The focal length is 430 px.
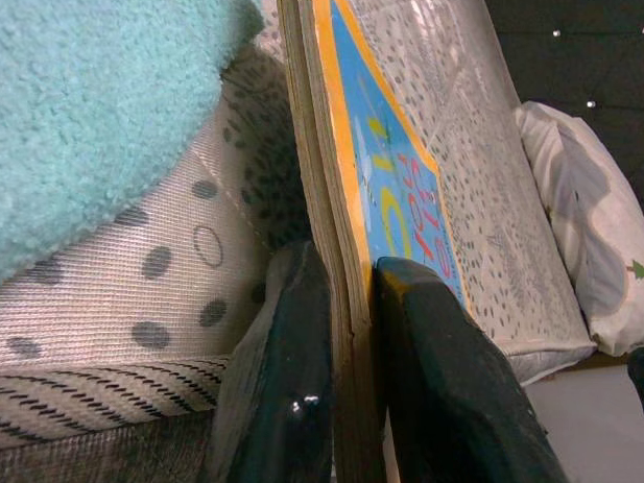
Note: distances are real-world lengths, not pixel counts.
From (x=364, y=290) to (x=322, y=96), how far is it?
4.8cm

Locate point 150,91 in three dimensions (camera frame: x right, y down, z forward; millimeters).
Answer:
(-33, -29, 81)

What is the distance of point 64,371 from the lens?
0.069 metres

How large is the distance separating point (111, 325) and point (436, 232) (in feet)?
0.537

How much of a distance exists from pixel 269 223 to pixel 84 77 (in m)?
0.064

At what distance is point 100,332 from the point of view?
0.076m

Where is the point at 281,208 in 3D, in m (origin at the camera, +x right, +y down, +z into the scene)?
(-0.012, -0.010, 0.131)

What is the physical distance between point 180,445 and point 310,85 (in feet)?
0.280

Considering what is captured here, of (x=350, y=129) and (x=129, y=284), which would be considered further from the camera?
(x=350, y=129)

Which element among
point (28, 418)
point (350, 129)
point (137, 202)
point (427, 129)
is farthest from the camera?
point (427, 129)

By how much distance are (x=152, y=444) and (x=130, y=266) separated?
0.035 m

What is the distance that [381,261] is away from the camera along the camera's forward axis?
0.097 metres

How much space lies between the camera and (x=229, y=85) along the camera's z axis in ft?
0.413

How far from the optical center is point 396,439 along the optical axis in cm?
7.4

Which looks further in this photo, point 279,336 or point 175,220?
point 175,220

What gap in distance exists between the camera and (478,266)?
11.80 inches

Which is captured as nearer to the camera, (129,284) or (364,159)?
(129,284)

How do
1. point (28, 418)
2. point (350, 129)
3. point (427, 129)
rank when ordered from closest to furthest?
1. point (28, 418)
2. point (350, 129)
3. point (427, 129)

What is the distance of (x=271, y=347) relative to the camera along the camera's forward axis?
0.204 ft

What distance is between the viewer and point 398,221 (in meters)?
0.145

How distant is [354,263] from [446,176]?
23.5cm

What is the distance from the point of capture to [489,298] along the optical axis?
0.311 metres

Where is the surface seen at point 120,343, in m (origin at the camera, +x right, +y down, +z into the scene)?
(-0.037, 0.019, 0.078)
